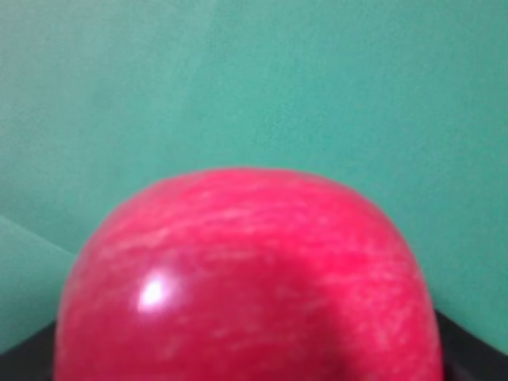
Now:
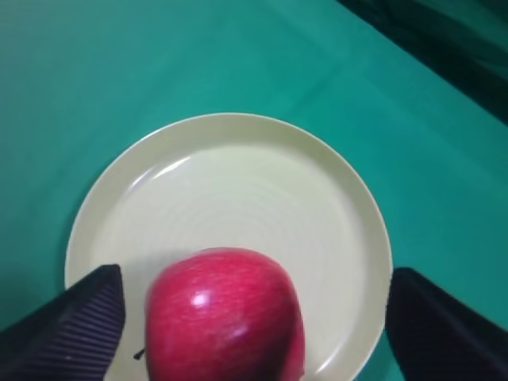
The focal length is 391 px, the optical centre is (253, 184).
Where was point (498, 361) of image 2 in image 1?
on the gripper
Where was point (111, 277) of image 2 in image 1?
on the gripper
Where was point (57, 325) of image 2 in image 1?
on the gripper
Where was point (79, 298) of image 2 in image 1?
on the gripper
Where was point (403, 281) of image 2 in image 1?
on the gripper
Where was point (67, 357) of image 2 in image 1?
on the gripper
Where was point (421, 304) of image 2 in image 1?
on the gripper
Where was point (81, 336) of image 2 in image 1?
on the gripper
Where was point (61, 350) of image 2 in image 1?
on the gripper
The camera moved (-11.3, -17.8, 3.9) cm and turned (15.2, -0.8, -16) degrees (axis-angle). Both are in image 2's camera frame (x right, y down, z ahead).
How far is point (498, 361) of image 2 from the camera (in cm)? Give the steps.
Match in image 1: it moves with the camera, so can't triangulate
Depth: about 7.1 cm
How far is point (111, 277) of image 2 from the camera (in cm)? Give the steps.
Match in image 1: it moves with the camera, so can't triangulate
Depth: about 10.6 cm
